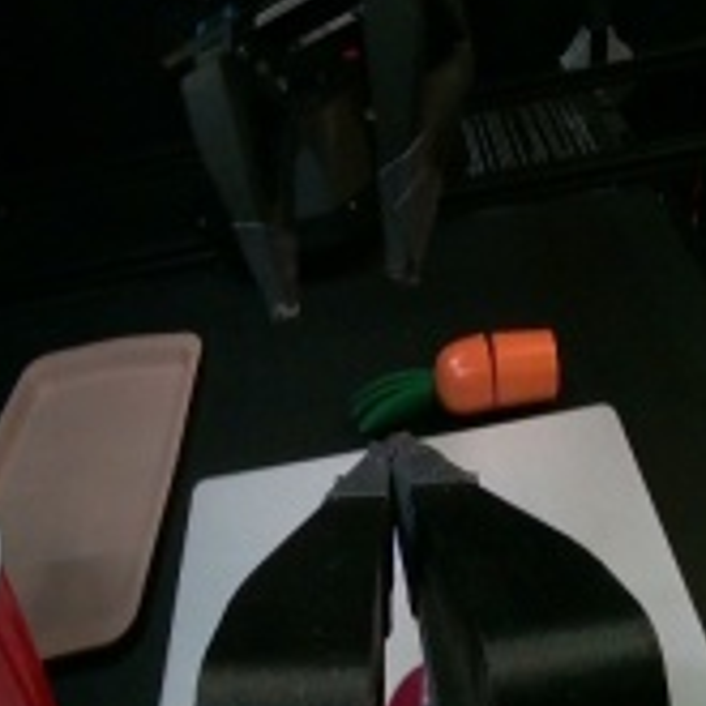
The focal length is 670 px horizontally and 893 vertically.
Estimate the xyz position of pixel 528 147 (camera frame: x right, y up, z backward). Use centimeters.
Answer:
(16.6, 14.5, -62.7)

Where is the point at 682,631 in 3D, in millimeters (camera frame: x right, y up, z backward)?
(158, -100, -311)

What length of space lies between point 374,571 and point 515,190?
0.519 meters

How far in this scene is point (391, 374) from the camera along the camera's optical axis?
43.0 centimetres

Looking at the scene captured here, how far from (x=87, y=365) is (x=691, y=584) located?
43.5 cm

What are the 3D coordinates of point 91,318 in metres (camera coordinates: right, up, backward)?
(-0.220, 0.021, -0.573)

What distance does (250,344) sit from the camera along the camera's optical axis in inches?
20.28

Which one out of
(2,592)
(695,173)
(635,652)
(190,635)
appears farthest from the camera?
(695,173)

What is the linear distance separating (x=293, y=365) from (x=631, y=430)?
23.3 cm

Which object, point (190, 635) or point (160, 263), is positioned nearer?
point (190, 635)

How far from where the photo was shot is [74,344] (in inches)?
21.86

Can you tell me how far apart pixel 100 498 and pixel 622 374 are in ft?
1.130

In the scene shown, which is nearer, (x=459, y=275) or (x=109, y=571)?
(x=109, y=571)

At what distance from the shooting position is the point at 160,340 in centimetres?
52.2

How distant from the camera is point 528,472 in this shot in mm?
386

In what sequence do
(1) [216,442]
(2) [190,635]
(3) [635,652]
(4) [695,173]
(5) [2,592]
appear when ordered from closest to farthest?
(3) [635,652]
(5) [2,592]
(2) [190,635]
(1) [216,442]
(4) [695,173]

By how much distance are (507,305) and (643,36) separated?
346 mm

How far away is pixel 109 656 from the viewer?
0.361m

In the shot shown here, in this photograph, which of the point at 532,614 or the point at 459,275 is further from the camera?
the point at 459,275

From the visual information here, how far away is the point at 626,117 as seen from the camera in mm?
674

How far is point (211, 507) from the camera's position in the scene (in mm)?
413

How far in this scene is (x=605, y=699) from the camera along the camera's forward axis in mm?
70

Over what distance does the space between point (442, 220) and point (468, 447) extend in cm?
21.5
